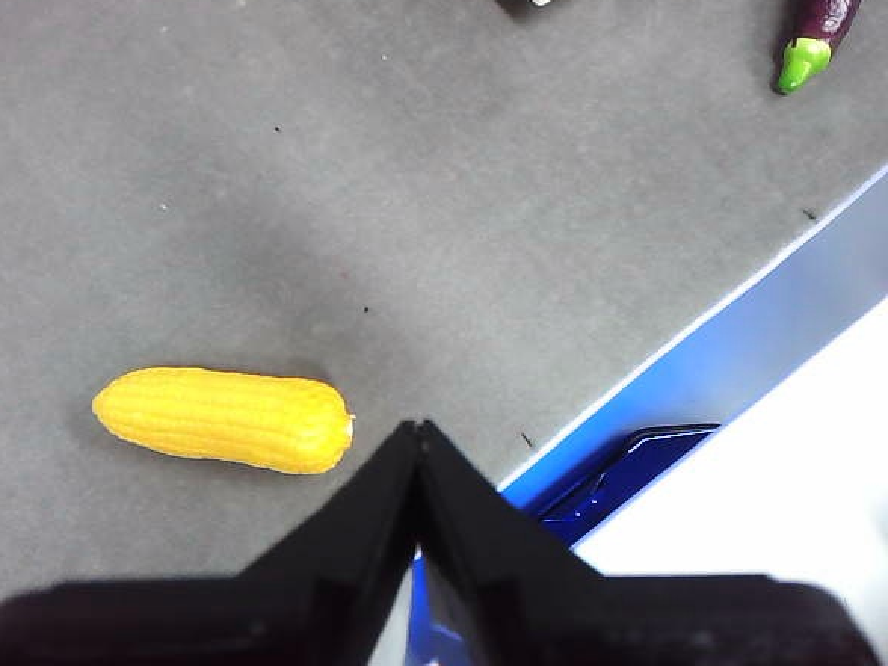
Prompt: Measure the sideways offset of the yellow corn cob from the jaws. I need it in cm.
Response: left by 9.6 cm

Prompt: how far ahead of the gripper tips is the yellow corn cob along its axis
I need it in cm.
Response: 18.8 cm

